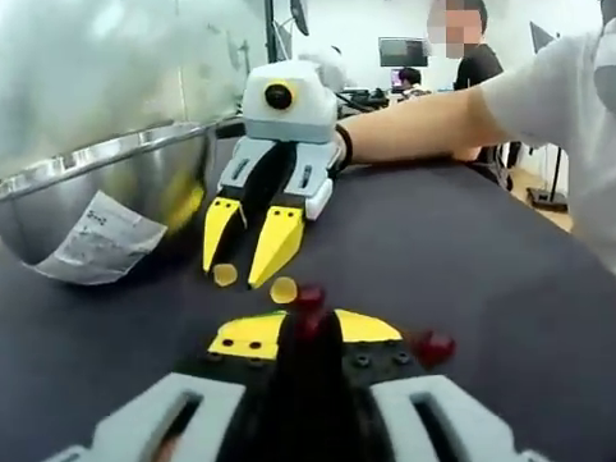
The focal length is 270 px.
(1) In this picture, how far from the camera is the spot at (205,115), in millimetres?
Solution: about 1264 mm
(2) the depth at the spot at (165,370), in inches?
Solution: about 4.1 in
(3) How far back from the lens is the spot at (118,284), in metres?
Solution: about 0.156 m
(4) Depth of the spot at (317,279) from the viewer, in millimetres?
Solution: about 166 mm
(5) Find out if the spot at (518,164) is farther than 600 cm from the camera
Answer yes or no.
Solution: no
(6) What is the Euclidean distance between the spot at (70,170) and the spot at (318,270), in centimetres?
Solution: about 15.0 cm
